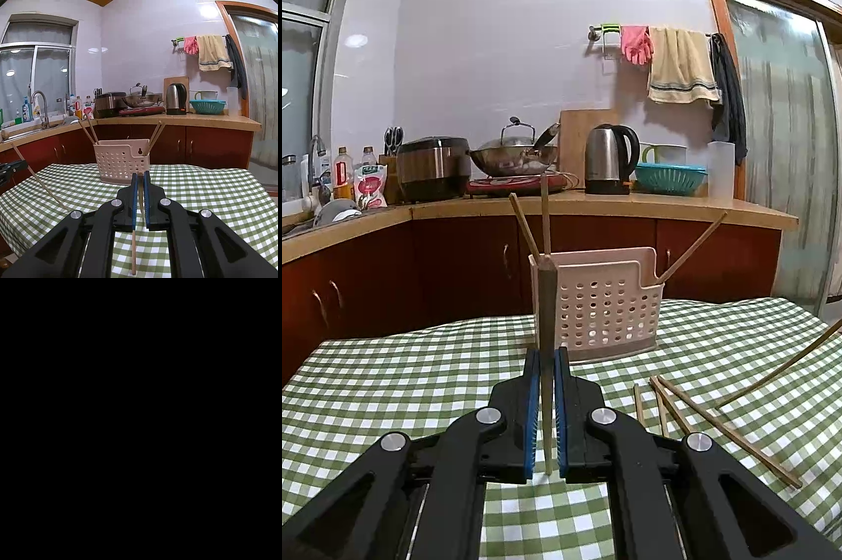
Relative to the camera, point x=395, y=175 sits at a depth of 106 centimetres.
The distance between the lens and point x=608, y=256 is 44 centimetres.
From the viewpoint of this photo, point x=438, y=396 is 34 centimetres away.
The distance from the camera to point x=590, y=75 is 112 centimetres.
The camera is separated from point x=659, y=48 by 93 centimetres.
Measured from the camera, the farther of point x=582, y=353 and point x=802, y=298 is point x=802, y=298.
